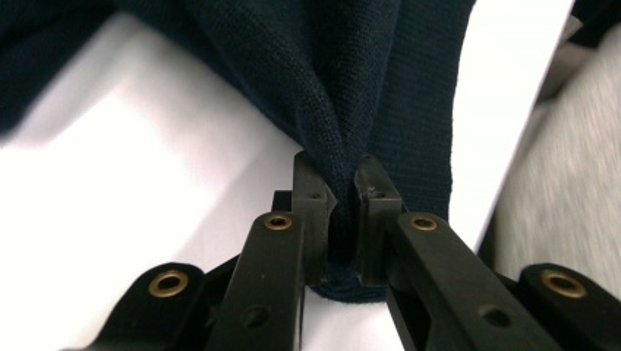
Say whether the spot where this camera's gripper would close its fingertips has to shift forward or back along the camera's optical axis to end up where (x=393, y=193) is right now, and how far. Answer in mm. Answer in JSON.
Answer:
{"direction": "back", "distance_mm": 27}

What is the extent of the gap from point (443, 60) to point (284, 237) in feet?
0.453

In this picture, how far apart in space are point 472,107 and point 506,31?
0.059 meters

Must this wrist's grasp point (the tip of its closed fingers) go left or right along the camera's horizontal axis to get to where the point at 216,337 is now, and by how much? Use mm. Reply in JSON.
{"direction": "left", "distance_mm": 24}

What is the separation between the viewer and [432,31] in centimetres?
16.1

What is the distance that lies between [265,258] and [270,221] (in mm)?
14

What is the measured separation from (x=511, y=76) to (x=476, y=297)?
0.177m

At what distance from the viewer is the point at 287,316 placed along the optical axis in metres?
0.051

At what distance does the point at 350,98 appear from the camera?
10.8cm

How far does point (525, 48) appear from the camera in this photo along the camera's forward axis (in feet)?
0.630

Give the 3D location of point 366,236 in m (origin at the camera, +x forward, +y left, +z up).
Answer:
(0.085, -0.015, -0.016)

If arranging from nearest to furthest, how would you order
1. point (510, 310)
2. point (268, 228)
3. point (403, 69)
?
point (510, 310) → point (268, 228) → point (403, 69)

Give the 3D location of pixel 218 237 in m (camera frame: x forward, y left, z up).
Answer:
(0.144, 0.042, -0.028)

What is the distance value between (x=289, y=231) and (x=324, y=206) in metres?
0.014

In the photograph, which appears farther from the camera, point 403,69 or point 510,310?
point 403,69

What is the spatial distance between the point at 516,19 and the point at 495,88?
5.2cm

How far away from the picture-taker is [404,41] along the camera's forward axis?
0.499ft

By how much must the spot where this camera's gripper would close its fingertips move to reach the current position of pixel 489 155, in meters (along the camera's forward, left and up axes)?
(0.061, -0.088, 0.013)

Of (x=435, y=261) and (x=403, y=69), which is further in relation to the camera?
(x=403, y=69)

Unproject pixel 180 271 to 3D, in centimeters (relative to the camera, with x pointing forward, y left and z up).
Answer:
(6.4, 2.6, -1.9)

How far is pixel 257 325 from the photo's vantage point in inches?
2.08

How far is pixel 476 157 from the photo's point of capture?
170 mm

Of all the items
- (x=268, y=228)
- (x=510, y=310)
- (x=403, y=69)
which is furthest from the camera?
(x=403, y=69)

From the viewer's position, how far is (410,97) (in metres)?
0.149

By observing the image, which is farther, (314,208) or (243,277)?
(314,208)

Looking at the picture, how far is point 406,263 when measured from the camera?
0.070 metres

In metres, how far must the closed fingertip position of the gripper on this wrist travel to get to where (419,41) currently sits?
0.093
